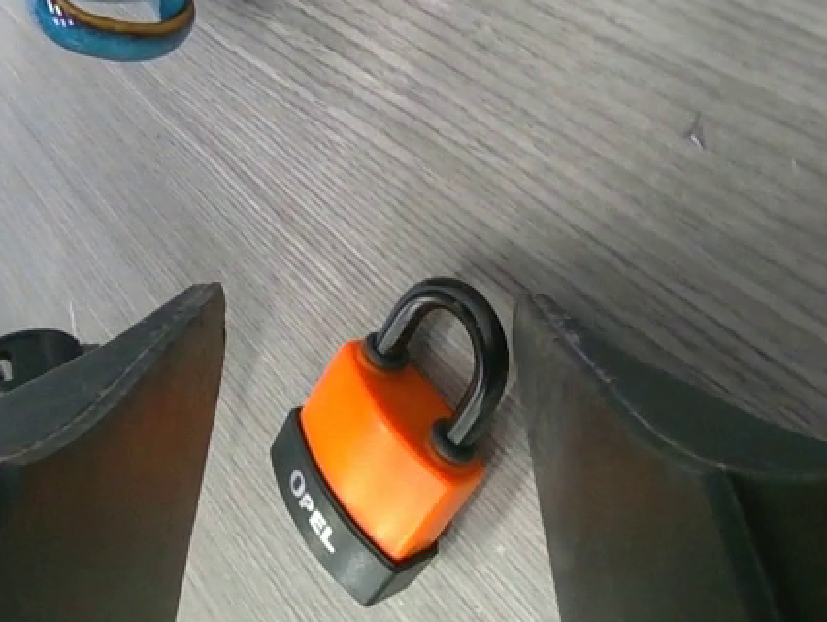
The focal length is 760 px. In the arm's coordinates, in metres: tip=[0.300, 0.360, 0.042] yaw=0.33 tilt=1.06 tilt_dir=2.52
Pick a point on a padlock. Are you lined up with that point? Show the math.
Padlock: pixel (379, 465)
Where the gripper would land if lowered straight down: (421, 304)
Gap right in the picture ≈ -0.004 m
Gap up in the picture ≈ -0.033 m
Picture right, in the arm's axes = (cos(yaw), sin(yaw)) = (cos(0.33), sin(0.33)) = (0.946, 0.324)
Picture up, in the arm's axes = (-sin(yaw), cos(yaw)) = (-0.324, 0.946)
Move = gap right * picture right + gap up * picture up = -0.004 * (0.946, 0.324) + (-0.033) * (-0.324, 0.946) = (0.007, -0.033) m
Goal = tip + move = (0.300, 0.360) + (0.007, -0.033) = (0.307, 0.327) m
Length of the move = sqrt(0.007^2 + (-0.033)^2) = 0.034 m
Lined up (within 0.02 m)? 0.034 >= 0.02, so no
